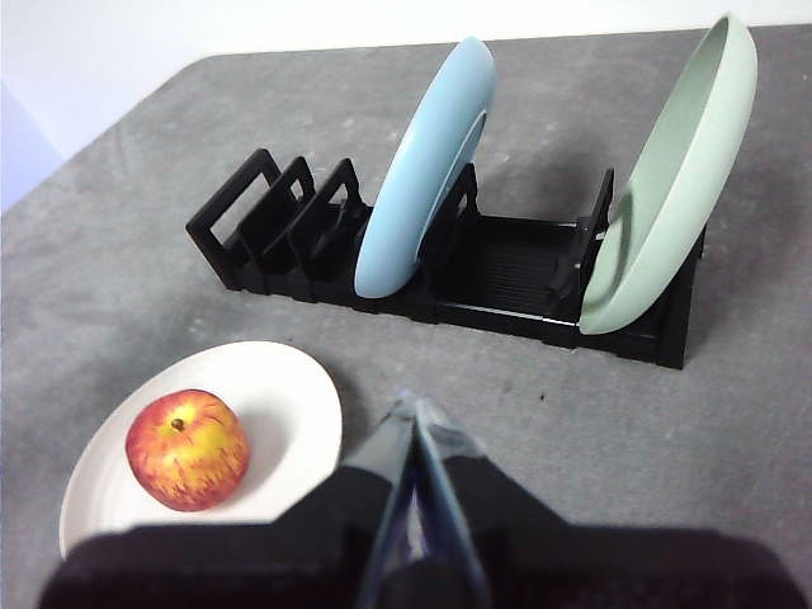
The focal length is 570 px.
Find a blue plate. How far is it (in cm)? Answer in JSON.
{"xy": [438, 145], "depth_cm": 33.0}
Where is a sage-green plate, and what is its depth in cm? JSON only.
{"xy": [669, 196], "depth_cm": 25.9}
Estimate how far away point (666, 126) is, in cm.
40.2
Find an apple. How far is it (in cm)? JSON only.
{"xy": [187, 443], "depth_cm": 34.6}
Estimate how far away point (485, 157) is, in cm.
59.0
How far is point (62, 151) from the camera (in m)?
1.41
